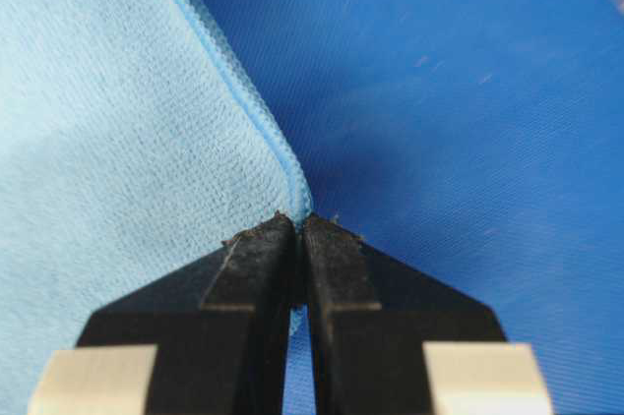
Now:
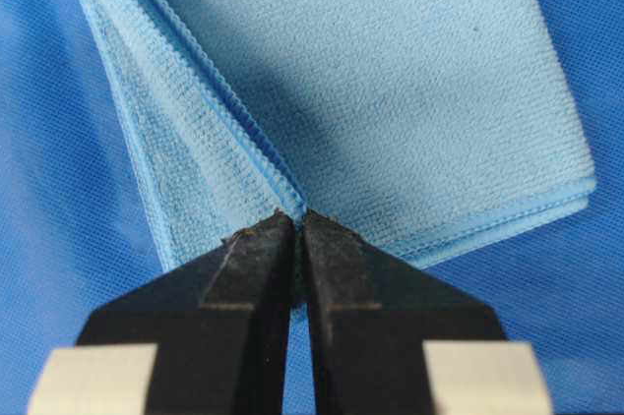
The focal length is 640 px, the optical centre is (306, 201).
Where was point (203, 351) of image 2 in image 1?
on the gripper
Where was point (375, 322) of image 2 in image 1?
on the gripper
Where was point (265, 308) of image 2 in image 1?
on the gripper
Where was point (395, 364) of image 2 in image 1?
on the gripper
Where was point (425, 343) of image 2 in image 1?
on the gripper
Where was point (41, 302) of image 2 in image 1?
out of view
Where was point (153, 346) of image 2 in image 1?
on the gripper
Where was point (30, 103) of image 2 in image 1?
out of view
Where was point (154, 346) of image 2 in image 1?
on the gripper
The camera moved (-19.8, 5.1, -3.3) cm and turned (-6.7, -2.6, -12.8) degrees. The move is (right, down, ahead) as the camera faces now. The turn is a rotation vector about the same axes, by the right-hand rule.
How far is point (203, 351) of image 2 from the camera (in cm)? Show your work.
Same point in image 1: it moves with the camera, so can't triangulate
Depth ≈ 7.8 cm
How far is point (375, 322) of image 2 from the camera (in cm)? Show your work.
Same point in image 1: it moves with the camera, so can't triangulate
Depth ≈ 8.3 cm
